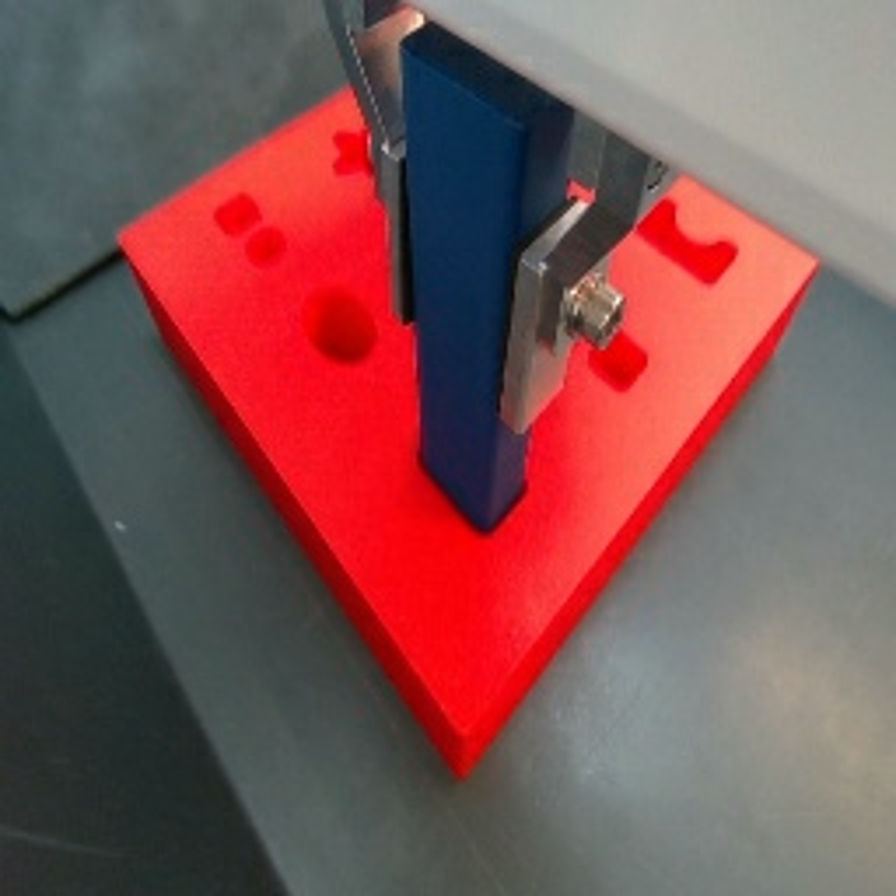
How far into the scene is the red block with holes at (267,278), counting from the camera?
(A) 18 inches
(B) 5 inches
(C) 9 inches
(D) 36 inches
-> (C)
